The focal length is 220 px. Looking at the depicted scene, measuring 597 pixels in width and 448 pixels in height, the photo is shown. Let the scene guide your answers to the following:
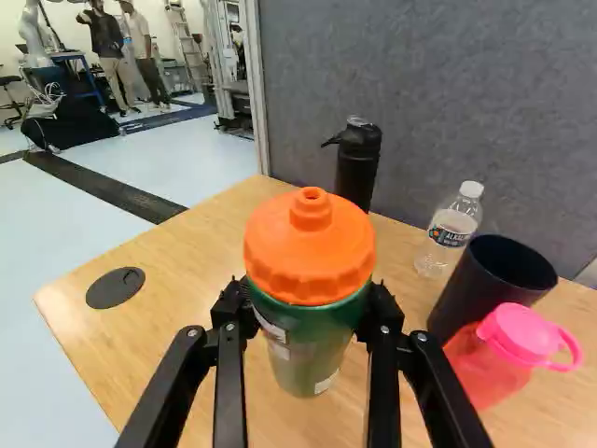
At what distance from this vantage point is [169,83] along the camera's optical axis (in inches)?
216.84

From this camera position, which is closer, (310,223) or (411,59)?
(310,223)

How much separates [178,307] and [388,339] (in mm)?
369

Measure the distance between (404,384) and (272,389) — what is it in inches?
6.87

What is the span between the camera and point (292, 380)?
0.578ft

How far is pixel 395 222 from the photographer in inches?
22.52

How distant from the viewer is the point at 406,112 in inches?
18.20

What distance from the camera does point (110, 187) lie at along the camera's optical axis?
2101mm

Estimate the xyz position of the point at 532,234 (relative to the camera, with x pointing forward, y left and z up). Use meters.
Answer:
(0.455, -0.470, -0.003)

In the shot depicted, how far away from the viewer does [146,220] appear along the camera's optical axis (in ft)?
5.591

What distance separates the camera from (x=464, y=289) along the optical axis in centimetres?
26.4

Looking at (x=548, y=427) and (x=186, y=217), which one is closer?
(x=548, y=427)

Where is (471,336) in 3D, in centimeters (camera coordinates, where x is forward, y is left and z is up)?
(20.9, -15.7, -9.8)

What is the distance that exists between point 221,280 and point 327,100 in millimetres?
475

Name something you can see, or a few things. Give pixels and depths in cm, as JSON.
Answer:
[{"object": "ribbed orange lid", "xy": [311, 256], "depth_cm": 9.3}, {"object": "white cap", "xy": [472, 189], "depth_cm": 32.0}, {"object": "spout", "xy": [311, 211], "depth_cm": 9.6}, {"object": "open black cylindrical cup", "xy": [485, 285], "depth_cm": 23.8}]

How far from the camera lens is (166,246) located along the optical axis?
18.92 inches

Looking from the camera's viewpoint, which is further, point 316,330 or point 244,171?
point 244,171

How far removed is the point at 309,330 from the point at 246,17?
0.701m
